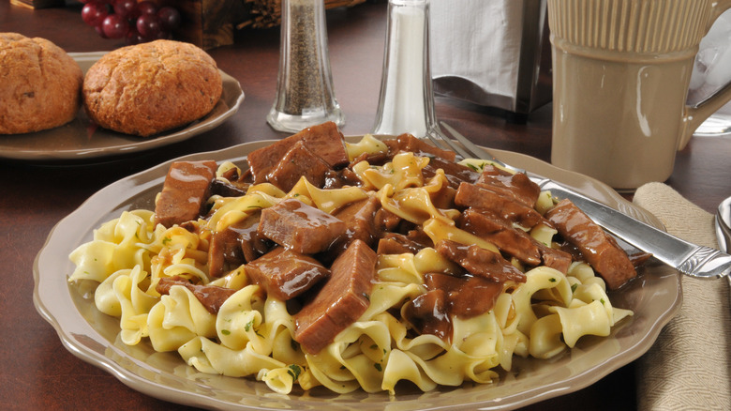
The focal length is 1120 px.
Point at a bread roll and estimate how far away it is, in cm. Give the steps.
Pixel: (152, 87)
Edge pixels: (84, 98), (219, 76)
Apparent size = sqrt((219 - 84)**2 + (98 - 76)**2) = 137 px
True size ~ 7.9 cm
Depth = focal length * true size / apparent size = 1120 * 7.9 / 137 = 64.6 cm
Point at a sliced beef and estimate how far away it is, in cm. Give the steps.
Pixel: (337, 298)
Edge pixels: (304, 348), (370, 249)
Apparent size = sqrt((370 - 304)**2 + (348 - 249)**2) = 119 px
True size ~ 4.6 cm
Depth = focal length * true size / apparent size = 1120 * 4.6 / 119 = 43.3 cm
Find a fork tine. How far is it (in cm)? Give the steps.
Pixel: (468, 144)
Edge pixels: (440, 122), (494, 159)
Apparent size = sqrt((494 - 440)**2 + (159 - 122)**2) = 65 px
True size ~ 3.5 cm
Depth = focal length * true size / apparent size = 1120 * 3.5 / 65 = 60.3 cm
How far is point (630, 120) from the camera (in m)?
0.583
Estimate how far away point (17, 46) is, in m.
0.646
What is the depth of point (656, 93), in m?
0.576
